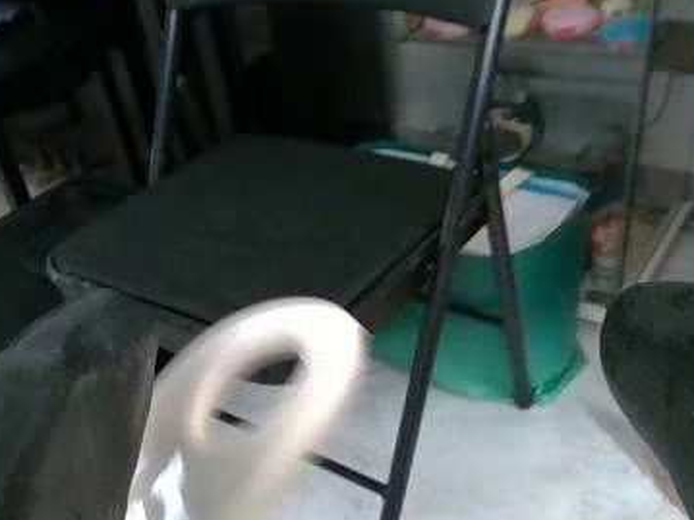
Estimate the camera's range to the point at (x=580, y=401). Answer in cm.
111.1 cm
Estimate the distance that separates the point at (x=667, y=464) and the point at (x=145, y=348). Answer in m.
0.063 m
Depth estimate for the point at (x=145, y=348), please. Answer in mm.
92 mm
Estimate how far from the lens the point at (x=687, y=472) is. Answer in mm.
88 mm
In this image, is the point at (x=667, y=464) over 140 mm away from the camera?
No
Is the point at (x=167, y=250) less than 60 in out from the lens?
Yes
